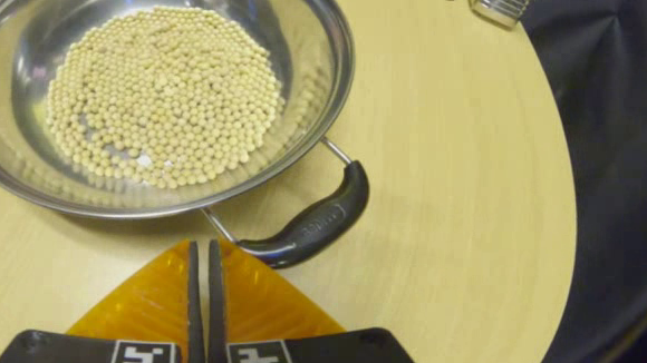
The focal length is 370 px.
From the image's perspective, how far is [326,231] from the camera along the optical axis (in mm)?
169

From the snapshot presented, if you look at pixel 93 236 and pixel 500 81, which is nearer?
pixel 93 236

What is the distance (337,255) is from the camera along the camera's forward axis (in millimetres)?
232

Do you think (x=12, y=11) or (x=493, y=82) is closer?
(x=12, y=11)

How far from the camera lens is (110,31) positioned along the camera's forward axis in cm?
22.6

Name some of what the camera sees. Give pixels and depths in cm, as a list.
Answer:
- wooden table (463, 143): 30.4 cm
- wide steel pot (17, 31): 16.9 cm

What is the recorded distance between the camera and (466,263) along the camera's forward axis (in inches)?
9.93

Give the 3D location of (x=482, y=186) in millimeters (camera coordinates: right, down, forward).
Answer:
(138, 12, 287)

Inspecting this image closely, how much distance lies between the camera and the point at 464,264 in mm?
252

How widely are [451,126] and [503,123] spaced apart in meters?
0.07

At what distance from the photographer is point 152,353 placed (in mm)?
70

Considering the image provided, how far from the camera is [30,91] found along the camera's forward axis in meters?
0.18

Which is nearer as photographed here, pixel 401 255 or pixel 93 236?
pixel 93 236

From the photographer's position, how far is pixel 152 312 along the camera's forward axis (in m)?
0.10

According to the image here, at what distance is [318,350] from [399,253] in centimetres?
17.0

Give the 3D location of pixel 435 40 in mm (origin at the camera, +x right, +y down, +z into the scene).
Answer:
(138, -166, 367)

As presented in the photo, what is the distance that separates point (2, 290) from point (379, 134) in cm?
30.2
